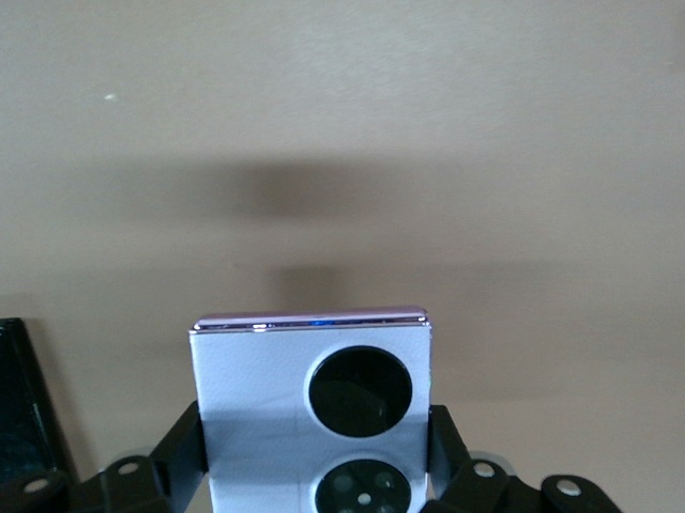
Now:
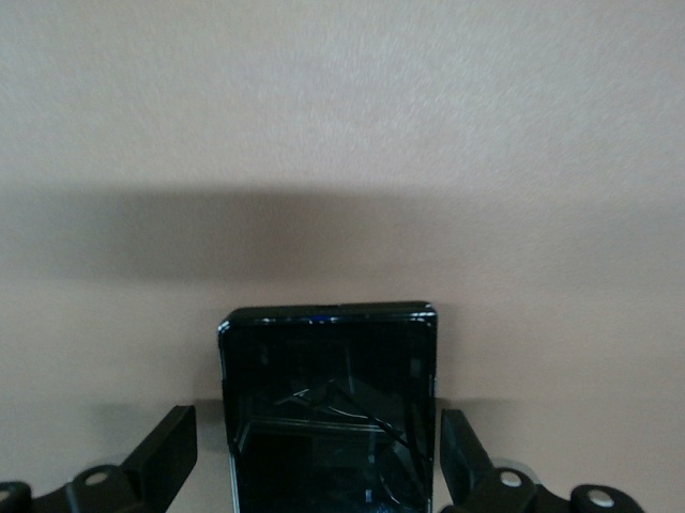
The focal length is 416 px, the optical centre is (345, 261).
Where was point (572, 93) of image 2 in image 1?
[64, 192]
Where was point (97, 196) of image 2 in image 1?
out of view
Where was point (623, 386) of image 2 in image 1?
[163, 364]
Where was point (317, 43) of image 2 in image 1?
out of view
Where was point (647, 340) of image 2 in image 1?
[168, 336]
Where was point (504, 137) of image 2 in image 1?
[31, 220]
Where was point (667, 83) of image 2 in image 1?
[122, 183]
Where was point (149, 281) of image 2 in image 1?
out of view
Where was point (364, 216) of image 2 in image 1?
out of view
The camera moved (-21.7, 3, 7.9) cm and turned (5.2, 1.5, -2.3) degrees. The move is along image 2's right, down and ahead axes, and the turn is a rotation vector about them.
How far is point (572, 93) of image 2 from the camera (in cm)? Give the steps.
In image 1: (64, 192)
Lens distortion: small
Corrected for the turn = (64, 192) rotated by (-5.2, -1.5, 2.3) degrees = (54, 218)
Shift in x = 54 - 572 = -518 px
Pixels from centre = 54 - 345 = -291 px
Depth = (focal length × move right - pixels from centre × move ahead) / shift = (416 × (-21.7) - (-291) × 7.9) / (-518) = (-9027.2 - (-2298.9)) / (-518) = -6728.3 / (-518) = 13.0 cm
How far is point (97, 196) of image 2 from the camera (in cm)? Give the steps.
In image 1: out of view, so can't triangulate
Depth ≈ 12.8 cm
